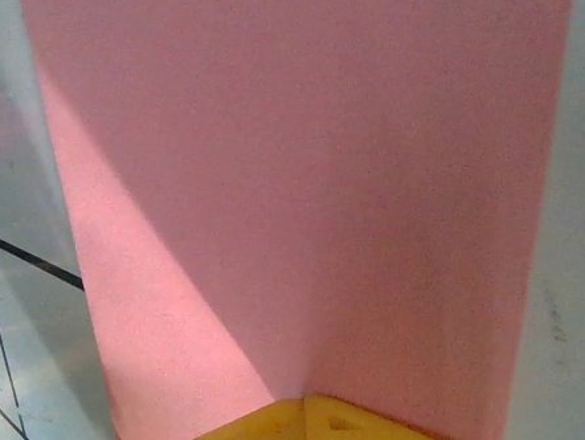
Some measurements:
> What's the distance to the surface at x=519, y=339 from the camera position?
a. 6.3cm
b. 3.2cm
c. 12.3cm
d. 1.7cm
a
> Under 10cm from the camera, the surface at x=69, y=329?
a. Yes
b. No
b
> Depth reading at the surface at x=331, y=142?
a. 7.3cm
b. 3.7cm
a
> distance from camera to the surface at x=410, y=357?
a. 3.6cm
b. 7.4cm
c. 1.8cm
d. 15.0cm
b
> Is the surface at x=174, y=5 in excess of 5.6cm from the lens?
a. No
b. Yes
b
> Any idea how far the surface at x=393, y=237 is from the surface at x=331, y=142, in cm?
1.6cm
